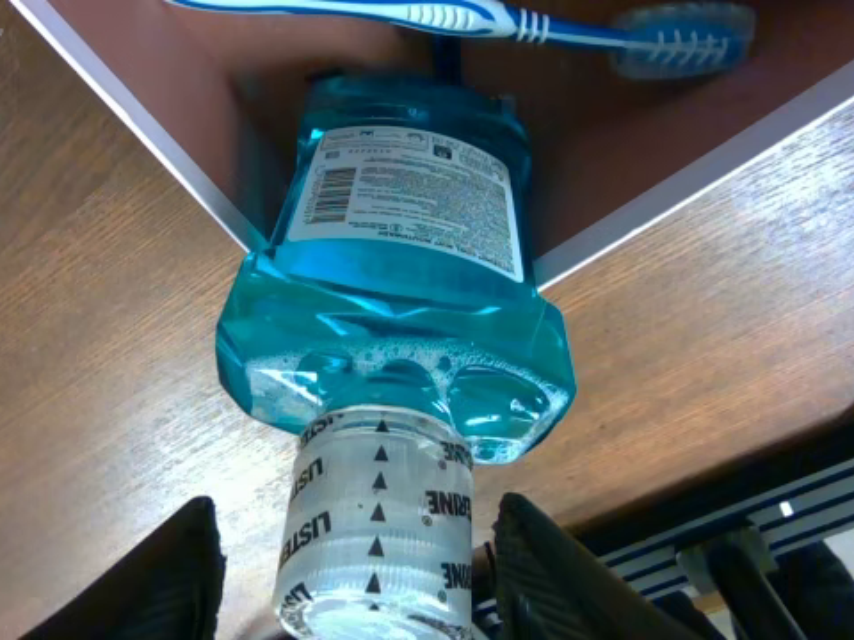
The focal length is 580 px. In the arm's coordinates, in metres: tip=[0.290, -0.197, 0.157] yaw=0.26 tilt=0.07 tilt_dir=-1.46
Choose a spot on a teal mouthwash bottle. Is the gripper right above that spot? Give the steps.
Teal mouthwash bottle: pixel (390, 338)
Going straight down, the gripper lands at: (366, 199)
Gap right in the image ≈ 0.005 m
Gap up in the image ≈ 0.019 m, after correcting for the viewing angle (in raw pixels, the point is below the landing spot)
Image right, in the arm's axes = (cos(yaw), sin(yaw)) = (cos(0.26), sin(0.26)) = (0.966, 0.257)
Image up, in the arm's axes = (-sin(yaw), cos(yaw)) = (-0.257, 0.966)
Move = gap right × image right + gap up × image up = 0.005 × (0.966, 0.257) + 0.019 × (-0.257, 0.966) = (0.000, 0.020) m
New position = tip + move = (0.290, -0.197) + (0.000, 0.020) = (0.290, -0.177) m
Length of the move = √(0.000² + 0.020²) = 0.02000 m
Lined up (within 0.02 m)? 0.02000 ≥ 0.02, so no
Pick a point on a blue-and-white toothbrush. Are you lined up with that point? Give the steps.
Blue-and-white toothbrush: pixel (671, 41)
Going straight down, the gripper lands at: (366, 199)
Gap right in the image ≈ 0.088 m
Gap up in the image ≈ 0.065 m
Image right, in the arm's axes = (cos(yaw), sin(yaw)) = (cos(0.26), sin(0.26)) = (0.966, 0.257)
Image up, in the arm's axes = (-sin(yaw), cos(yaw)) = (-0.257, 0.966)
Move = gap right × image right + gap up × image up = 0.088 × (0.966, 0.257) + 0.065 × (-0.257, 0.966) = (0.068, 0.085) m
New position = tip + move = (0.290, -0.197) + (0.068, 0.085) = (0.358, -0.112) m
Length of the move = √(0.068² + 0.085²) = 0.109 m
Lined up (within 0.02 m)? 0.109 ≥ 0.02, so no
